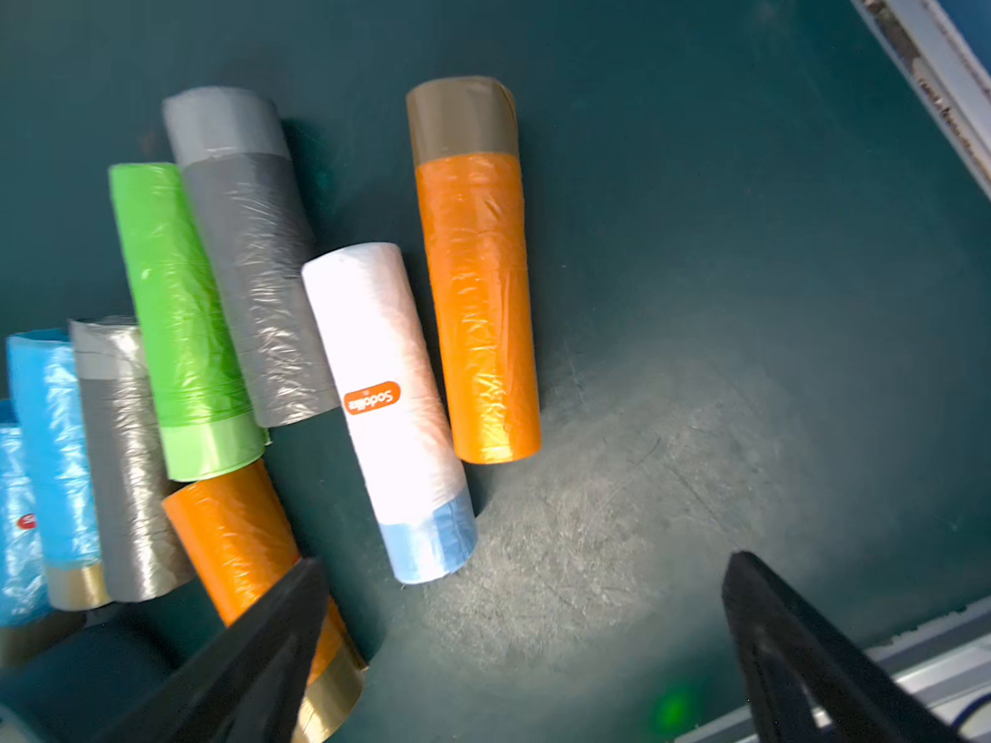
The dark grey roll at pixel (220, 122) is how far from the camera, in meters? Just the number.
0.182
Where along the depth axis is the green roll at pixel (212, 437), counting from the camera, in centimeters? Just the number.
21.2
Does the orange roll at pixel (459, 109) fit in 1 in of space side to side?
No
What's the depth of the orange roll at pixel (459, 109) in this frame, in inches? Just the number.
6.3
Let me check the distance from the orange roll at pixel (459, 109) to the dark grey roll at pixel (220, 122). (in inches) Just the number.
4.3
